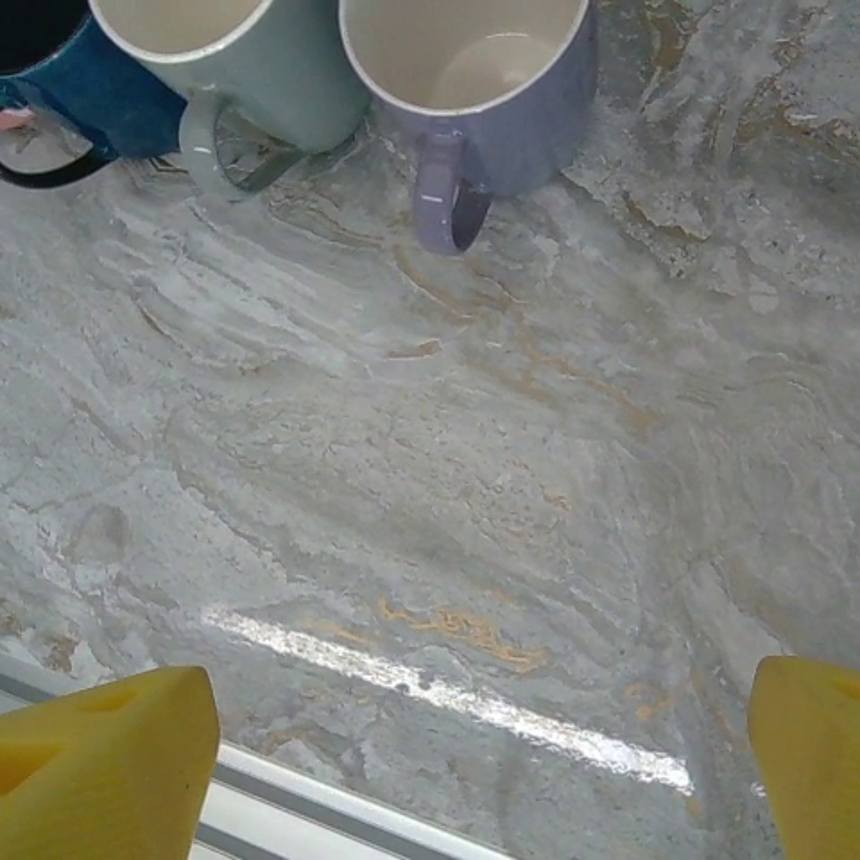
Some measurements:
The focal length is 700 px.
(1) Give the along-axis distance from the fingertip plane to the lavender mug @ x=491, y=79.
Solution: Looks like 28.3 centimetres.
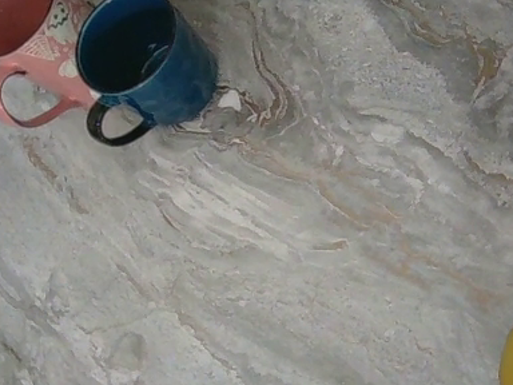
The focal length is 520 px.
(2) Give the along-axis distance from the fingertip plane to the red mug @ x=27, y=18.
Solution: Looks like 39.2 centimetres.
